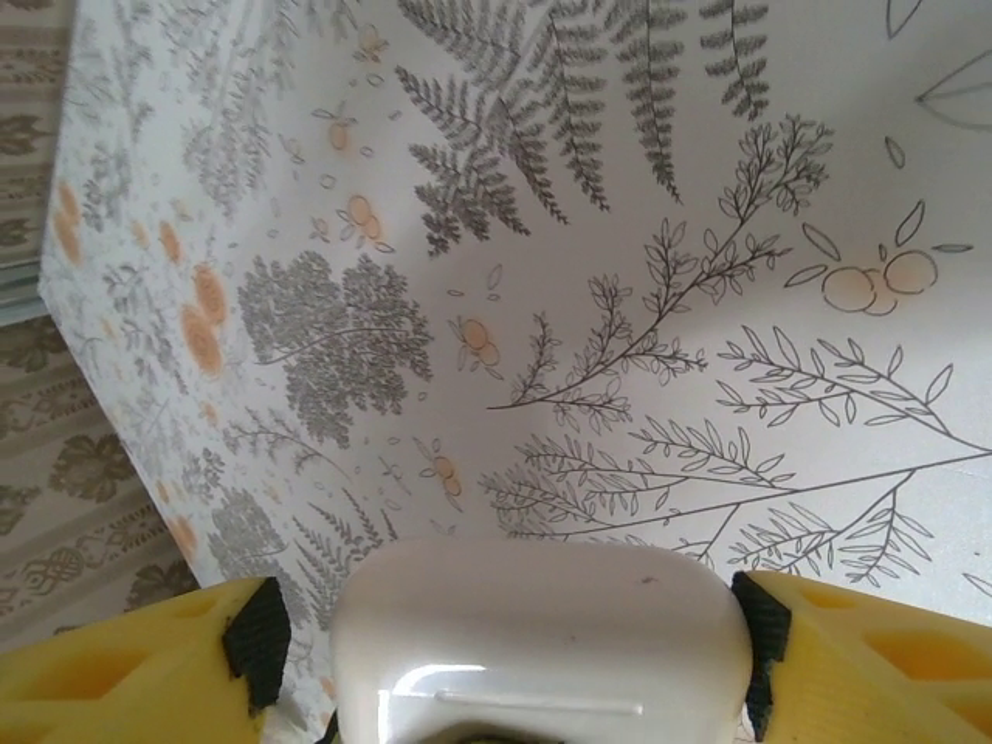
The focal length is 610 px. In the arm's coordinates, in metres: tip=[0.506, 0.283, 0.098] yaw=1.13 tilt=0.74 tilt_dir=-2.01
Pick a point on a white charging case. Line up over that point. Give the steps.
White charging case: pixel (543, 620)
Where the gripper would land: (508, 602)
Offset right in the image: about 0.012 m
Offset up in the image: about 0.010 m (measured parallel to the ground, though from here the point appears below the landing spot)
Image right, in the arm's axes = (cos(yaw), sin(yaw)) = (cos(1.13), sin(1.13)) = (0.427, 0.904)
Image up, in the arm's axes = (-sin(yaw), cos(yaw)) = (-0.904, 0.427)
Move = offset right * image right + offset up * image up = 0.012 * (0.427, 0.904) + 0.010 * (-0.904, 0.427) = (-0.004, 0.015) m
New position = tip + move = (0.506, 0.283) + (-0.004, 0.015) = (0.502, 0.298) m
Distance to move = sqrt((-0.004)^2 + 0.015^2) = 0.016 m
Already lined up (within 0.02 m)? 0.016 < 0.02, so yes
